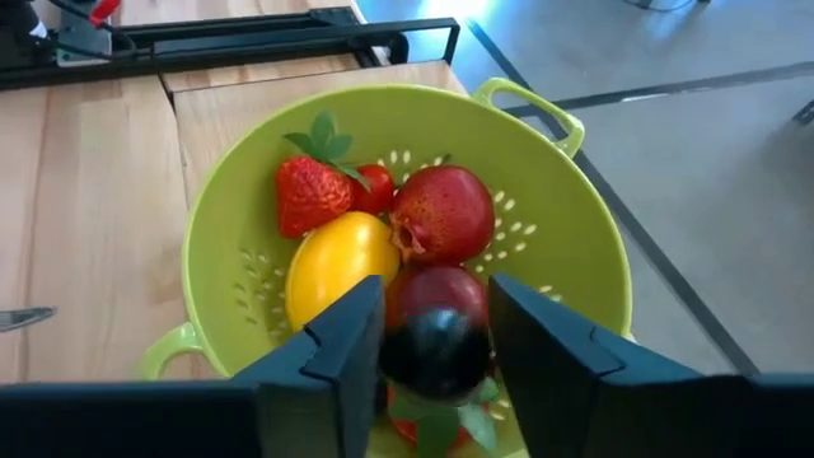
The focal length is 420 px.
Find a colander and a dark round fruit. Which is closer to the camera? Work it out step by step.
Colander: at (416, 126), depth ~ 19.0 cm
Dark round fruit: at (434, 356), depth ~ 8.9 cm
Comparison: 8.9 < 19.0
Closer to the camera: dark round fruit
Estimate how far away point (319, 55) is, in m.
0.53
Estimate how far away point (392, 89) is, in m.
0.18
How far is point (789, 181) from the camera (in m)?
1.86
